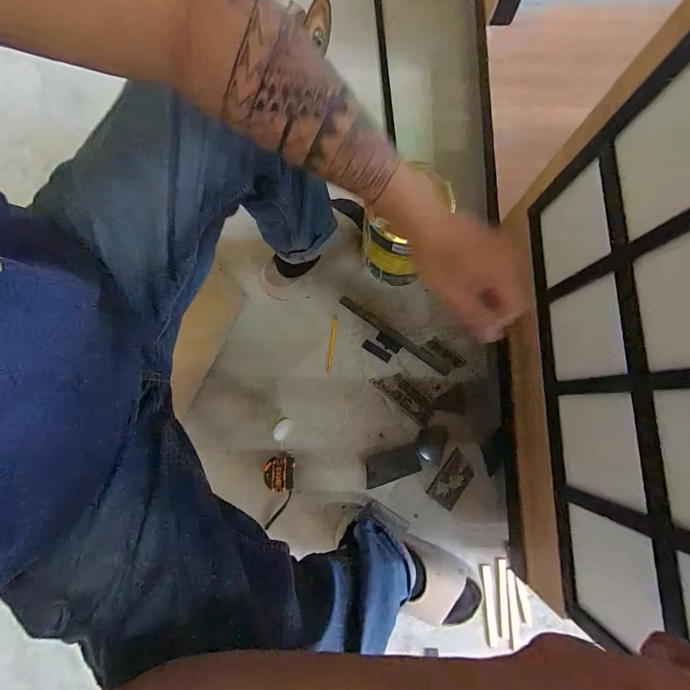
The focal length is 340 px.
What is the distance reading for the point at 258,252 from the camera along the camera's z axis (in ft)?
2.52

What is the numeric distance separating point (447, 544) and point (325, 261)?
645 millimetres

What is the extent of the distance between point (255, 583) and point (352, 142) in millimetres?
374

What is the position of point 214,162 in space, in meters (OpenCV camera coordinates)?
(-0.139, -0.193, 0.361)

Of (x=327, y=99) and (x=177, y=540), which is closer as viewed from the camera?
(x=327, y=99)

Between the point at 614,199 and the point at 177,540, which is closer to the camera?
the point at 177,540

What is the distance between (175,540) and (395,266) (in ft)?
1.85

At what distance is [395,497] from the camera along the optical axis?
0.70m

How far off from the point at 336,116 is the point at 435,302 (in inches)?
21.69

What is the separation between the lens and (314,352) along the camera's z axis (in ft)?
2.51

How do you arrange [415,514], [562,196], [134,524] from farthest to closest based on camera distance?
[415,514] > [562,196] > [134,524]

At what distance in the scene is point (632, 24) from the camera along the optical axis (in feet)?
2.41

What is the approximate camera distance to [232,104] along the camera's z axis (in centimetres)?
26.2

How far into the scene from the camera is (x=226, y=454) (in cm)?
73.3

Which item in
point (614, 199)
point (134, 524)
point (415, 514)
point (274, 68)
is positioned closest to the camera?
point (274, 68)

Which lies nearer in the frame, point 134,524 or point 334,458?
point 134,524

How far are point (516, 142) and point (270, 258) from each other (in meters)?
0.60

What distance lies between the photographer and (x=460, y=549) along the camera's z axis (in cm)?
68.1

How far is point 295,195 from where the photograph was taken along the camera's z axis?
0.54m

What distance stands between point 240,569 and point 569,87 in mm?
1072

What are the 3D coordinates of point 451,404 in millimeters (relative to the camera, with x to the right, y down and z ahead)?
(232, 129, 740)

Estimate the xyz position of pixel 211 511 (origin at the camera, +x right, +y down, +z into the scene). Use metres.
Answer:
(-0.136, 0.170, 0.347)

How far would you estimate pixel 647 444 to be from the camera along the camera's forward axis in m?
0.37
